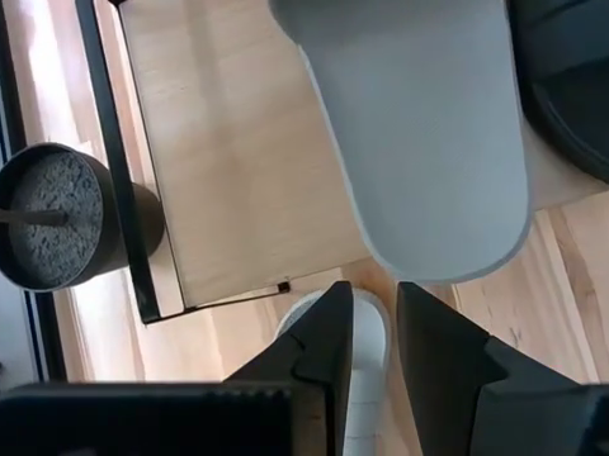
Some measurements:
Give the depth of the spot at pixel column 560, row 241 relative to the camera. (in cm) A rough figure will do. 31 centimetres.
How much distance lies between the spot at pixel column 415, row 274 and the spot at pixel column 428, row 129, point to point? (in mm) 64 millimetres.
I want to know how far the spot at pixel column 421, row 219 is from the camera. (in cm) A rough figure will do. 18 centimetres.
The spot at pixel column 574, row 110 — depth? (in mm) 154 millimetres.
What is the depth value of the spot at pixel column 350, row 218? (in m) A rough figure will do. 0.21 metres.
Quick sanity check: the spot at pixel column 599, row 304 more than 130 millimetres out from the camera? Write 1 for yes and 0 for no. 1
